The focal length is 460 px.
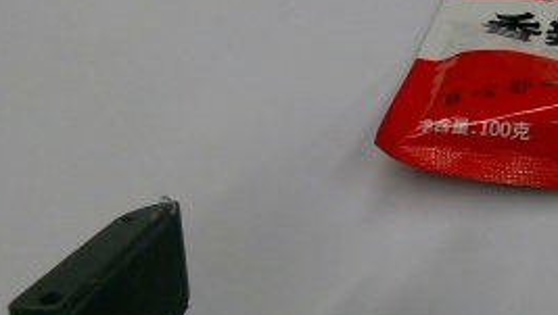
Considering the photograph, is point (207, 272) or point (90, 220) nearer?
point (207, 272)

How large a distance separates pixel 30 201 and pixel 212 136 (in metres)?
0.08

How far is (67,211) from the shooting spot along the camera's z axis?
7.81 inches

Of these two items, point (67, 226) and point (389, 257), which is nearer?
point (389, 257)

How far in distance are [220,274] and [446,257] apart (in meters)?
0.08

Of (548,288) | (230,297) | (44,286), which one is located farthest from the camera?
(230,297)

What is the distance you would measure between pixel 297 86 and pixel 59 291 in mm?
161

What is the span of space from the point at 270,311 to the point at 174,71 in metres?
0.14

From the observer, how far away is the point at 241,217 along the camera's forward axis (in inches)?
6.89

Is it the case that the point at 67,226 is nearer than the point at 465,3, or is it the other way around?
the point at 67,226

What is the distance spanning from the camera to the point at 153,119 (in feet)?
0.73

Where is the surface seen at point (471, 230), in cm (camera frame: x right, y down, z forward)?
(6.6, 2.5, 14.7)

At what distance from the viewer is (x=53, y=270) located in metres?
0.07

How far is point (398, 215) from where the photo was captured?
0.519 feet

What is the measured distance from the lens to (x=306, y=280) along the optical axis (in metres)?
0.15

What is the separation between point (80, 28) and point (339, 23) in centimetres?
15.6

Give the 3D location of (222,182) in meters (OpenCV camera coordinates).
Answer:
(-0.022, 0.010, 0.188)

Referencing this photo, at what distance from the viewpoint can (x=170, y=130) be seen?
21.5 centimetres

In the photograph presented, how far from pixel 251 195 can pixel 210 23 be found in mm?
122

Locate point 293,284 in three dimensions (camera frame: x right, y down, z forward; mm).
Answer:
(5, 43, 152)

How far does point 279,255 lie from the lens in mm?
160

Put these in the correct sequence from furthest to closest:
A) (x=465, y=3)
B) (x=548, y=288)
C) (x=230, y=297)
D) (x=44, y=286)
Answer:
(x=465, y=3) > (x=230, y=297) > (x=548, y=288) > (x=44, y=286)

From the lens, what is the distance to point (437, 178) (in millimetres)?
164
